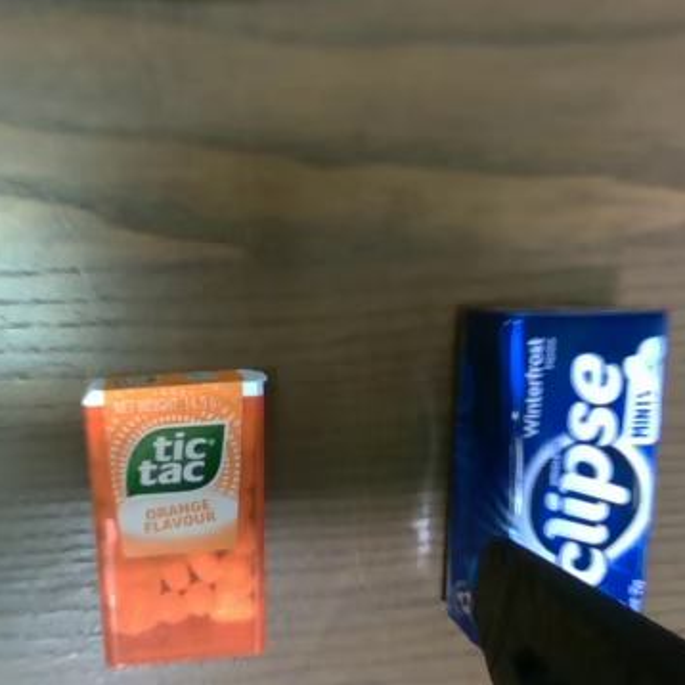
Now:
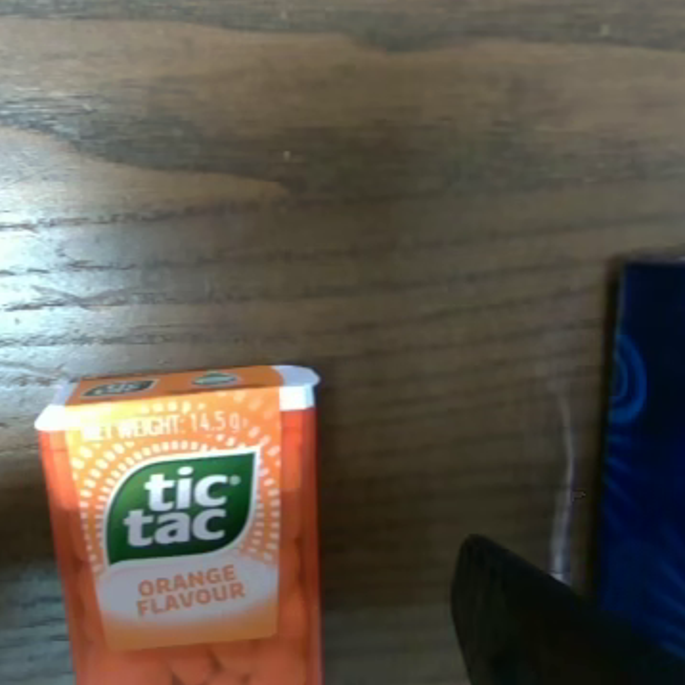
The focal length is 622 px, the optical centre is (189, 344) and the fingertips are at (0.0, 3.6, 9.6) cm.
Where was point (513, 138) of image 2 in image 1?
[396, 227]
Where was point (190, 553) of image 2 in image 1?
[181, 490]
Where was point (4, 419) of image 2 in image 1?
[52, 402]
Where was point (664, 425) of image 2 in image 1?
[481, 412]
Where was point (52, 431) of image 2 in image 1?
[94, 406]
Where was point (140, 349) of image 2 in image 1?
[147, 356]
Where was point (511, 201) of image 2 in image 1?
[394, 266]
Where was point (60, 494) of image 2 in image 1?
[96, 449]
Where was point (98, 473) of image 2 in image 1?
[123, 435]
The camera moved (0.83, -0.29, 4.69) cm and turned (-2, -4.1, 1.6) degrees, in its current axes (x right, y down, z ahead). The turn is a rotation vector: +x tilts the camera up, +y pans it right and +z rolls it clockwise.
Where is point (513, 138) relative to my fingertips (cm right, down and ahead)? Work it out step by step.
Same point in image 1: (396, 227)
Lens distortion: small
Without the rotation = (396, 227) rotated by (2, 4.1, -1.6) degrees = (445, 194)
Shift in x = 445 - 513 = -68 px
Pixels from centre = 445 - 189 = 256 px
Depth = (focal length × move right - pixels from centre × move ahead) / shift = (622 × 0.83 - 256 × 4.69) / (-68) = (516.26 - 1200.64) / (-68) = -684.38 / (-68) = 10.1 cm
Right of the camera = (x - centre x) × depth / focal length = (513 - 189) × 10.1 / 622 = 5.3 cm
Down from the camera = (y - centre y) × depth / focal length = (138 - 344) × 10.1 / 622 = -3.3 cm
From the fingertips = (right, down, depth) - fingertips = (5.3, -3.3, 10.1) - (0.0, 3.6, 9.6) = (5.3, -6.9, 0.5) cm
Between the fingers? no
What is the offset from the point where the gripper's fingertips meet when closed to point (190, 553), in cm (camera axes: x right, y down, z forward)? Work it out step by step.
Same point in image 1: (181, 490)
Lens distortion: small
Without the rotation = (181, 490) rotated by (2, 4.1, -1.6) degrees = (229, 467)
Shift in y = 467 - 553 = -86 px
Pixels from centre = 467 - 344 = 123 px
Depth = (focal length × move down - pixels from centre × move ahead) / shift = (622 × (-0.29) - 123 × 4.69) / (-86) = (-180.38 - 576.87) / (-86) = -757.25 / (-86) = 8.8 cm
Right of the camera = (x - centre x) × depth / focal length = (190 - 189) × 8.8 / 622 = 0.0 cm
Down from the camera = (y - centre y) × depth / focal length = (553 - 344) × 8.8 / 622 = 3.0 cm
From the fingertips = (right, down, depth) - fingertips = (0.0, 3.0, 8.8) - (0.0, 3.6, 9.6) = (0.0, -0.6, -0.8) cm
Between the fingers? yes
